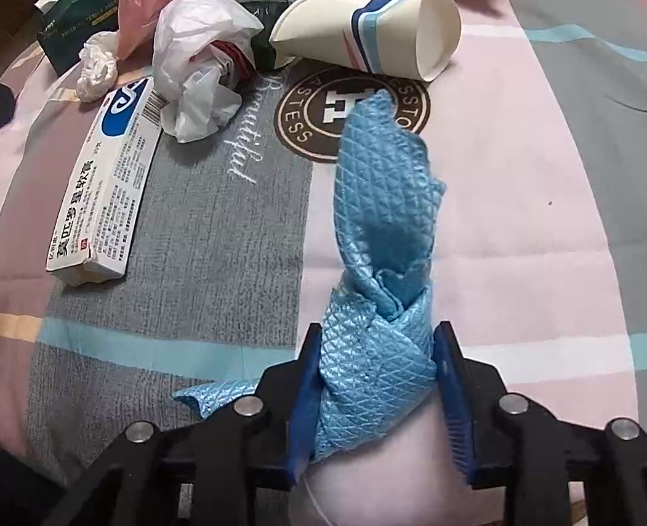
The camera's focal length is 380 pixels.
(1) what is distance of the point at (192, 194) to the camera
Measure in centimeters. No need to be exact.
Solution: 18cm.
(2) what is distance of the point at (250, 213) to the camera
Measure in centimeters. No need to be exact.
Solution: 17cm.
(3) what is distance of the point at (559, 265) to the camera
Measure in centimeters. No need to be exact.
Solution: 13cm.
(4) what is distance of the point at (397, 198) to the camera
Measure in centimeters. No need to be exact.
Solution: 9cm.
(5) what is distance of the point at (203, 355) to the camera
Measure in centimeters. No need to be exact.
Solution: 15cm.
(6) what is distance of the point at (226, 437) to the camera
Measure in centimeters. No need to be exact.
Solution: 7cm.
